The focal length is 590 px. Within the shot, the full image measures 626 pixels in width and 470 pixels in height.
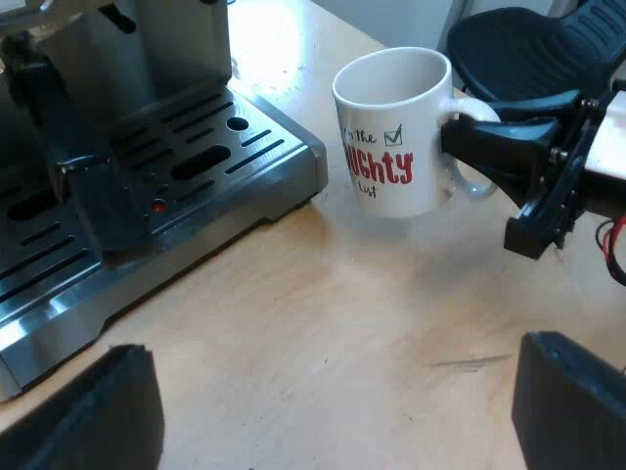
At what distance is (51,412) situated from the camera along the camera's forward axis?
0.089 m

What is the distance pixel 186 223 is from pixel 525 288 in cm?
29.4

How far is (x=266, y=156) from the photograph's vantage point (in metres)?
0.483

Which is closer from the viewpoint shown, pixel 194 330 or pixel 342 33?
pixel 194 330

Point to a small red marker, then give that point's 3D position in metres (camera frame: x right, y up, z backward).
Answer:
(156, 207), at (-0.119, 0.031, -0.431)

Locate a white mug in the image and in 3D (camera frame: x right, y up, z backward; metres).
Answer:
[391, 137], at (0.045, 0.072, -0.380)

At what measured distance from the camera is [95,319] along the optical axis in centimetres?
38.9

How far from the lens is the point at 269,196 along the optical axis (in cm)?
47.7

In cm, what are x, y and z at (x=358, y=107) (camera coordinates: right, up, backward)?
(2.4, 9.0, -37.3)

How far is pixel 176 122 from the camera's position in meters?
0.492

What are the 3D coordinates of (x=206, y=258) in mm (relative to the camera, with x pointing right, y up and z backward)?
(-92, -6, -476)

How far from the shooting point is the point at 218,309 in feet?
1.470

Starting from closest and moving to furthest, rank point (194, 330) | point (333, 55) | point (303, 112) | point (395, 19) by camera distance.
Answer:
1. point (194, 330)
2. point (303, 112)
3. point (333, 55)
4. point (395, 19)

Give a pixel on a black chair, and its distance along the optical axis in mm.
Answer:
(538,49), 1163 mm

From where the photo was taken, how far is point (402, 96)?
0.432 metres

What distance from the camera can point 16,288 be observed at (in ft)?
1.203

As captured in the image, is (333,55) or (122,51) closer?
(122,51)

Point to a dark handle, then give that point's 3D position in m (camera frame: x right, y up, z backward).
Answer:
(78, 167), at (-0.101, 0.034, -0.248)

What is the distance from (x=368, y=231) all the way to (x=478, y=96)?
623 mm

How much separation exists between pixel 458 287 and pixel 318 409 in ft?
0.562

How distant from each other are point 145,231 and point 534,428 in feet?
0.564
